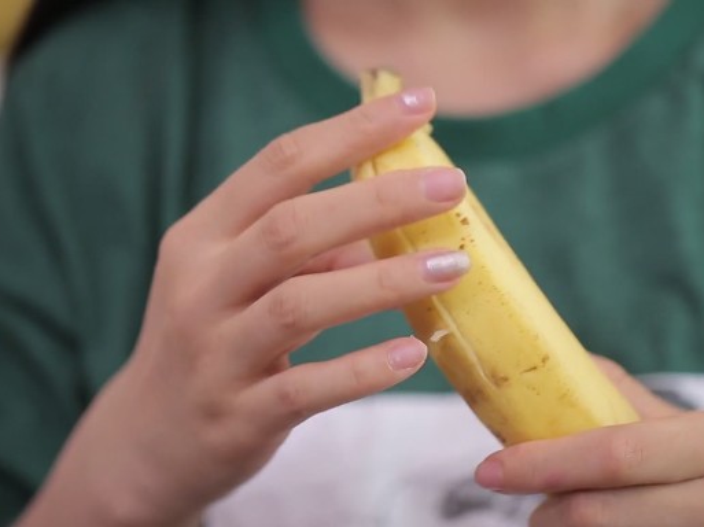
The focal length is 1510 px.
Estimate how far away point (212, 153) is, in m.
0.754
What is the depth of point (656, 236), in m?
0.711
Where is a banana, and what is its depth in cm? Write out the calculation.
Location: (491, 314)
Edge pixels: (362, 76), (566, 432)
Span in the image = sqrt((566 - 362)^2 + (432 - 76)^2) = 410 px
True span: about 14.3 cm
Depth = focal length * true span / span in the image = 1510 * 14.3 / 410 = 52.7 cm
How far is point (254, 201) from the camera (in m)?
0.551
